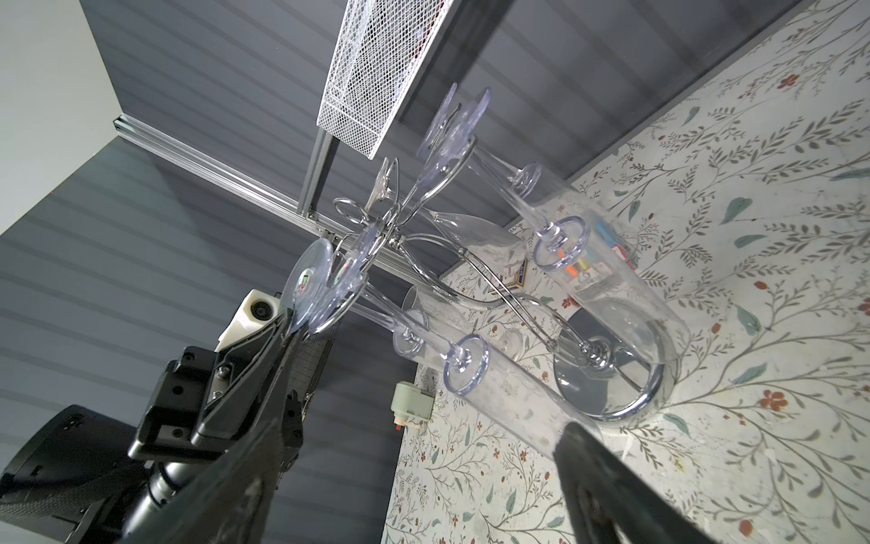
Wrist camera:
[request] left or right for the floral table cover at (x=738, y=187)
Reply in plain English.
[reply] Confirmed: right.
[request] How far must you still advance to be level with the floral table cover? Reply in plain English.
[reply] The floral table cover: 26.5 cm.
